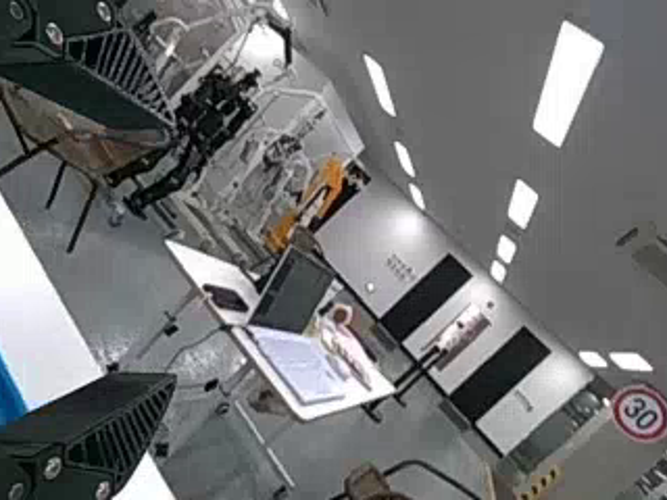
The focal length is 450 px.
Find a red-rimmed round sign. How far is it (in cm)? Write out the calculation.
Pixel: (643, 411)
Endpoints: (641, 386), (641, 440)
Apparent size = 440 - 386 = 54 px
Real size ≈ 46.0 cm
Distance from the camera = focal length * real size / apparent size = 450 * 46.0 / 54 = 383.3 cm
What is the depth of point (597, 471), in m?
6.571
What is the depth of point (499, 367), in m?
8.700
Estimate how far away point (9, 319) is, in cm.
43.8
